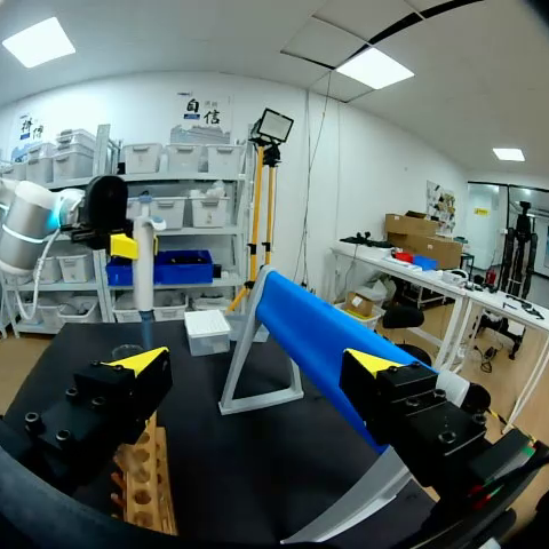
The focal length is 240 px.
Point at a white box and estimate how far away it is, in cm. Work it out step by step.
Pixel: (208, 328)
Edges: (188, 335), (230, 329)
Apparent span = √((230 - 188)² + (335 - 329)²) = 42 px
Real span ≈ 10.3 cm
Distance = focal length · real span / apparent span = 240 · 10.3 / 42 = 58.9 cm
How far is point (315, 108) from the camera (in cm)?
234.3
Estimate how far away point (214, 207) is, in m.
1.709
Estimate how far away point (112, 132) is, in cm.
177.2
